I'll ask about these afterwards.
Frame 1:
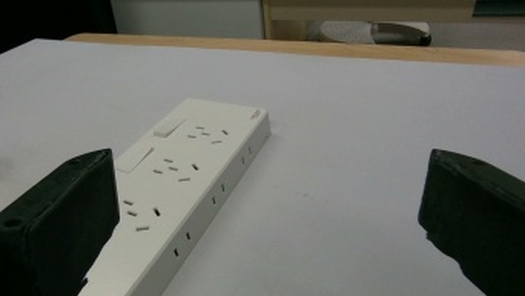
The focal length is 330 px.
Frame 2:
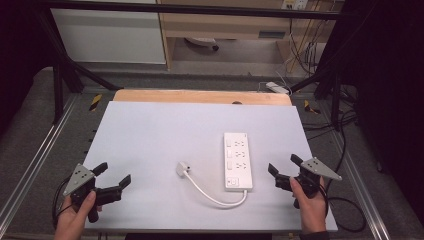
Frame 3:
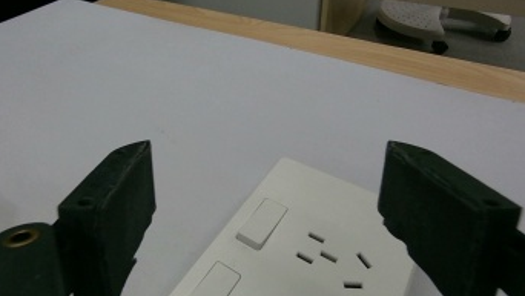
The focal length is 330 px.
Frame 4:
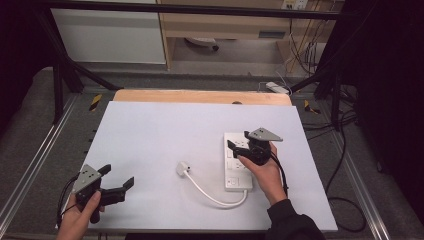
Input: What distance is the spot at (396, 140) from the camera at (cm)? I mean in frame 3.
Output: 25.3 centimeters
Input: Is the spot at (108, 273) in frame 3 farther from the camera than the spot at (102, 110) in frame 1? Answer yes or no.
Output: no
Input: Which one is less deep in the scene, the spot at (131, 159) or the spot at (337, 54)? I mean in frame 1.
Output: the spot at (131, 159)
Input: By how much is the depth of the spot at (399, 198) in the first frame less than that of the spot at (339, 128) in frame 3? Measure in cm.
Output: 3.8 centimeters
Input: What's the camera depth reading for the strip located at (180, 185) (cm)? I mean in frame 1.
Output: 21.7 centimeters
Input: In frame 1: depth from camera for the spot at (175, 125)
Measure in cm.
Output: 27.7 centimeters
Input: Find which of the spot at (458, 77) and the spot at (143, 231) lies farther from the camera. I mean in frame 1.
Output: the spot at (458, 77)
